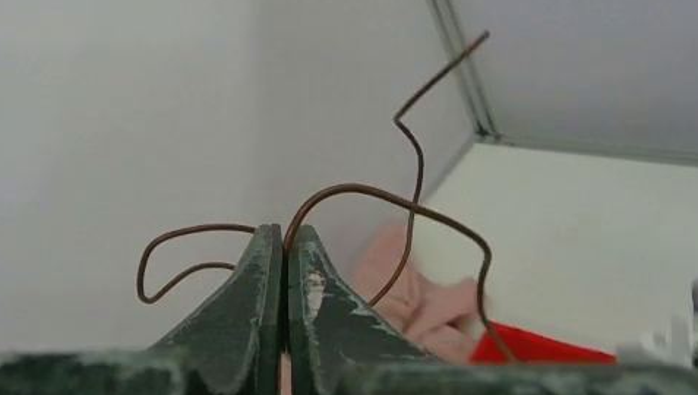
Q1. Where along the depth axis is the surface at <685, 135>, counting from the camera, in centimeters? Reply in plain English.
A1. 95.2 centimetres or so.

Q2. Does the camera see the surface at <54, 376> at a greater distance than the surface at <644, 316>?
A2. no

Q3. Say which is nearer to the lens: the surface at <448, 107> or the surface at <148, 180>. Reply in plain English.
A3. Pretty sure it's the surface at <148, 180>.

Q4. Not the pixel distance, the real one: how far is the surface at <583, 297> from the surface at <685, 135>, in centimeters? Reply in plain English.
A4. That's roughly 33.6 centimetres.

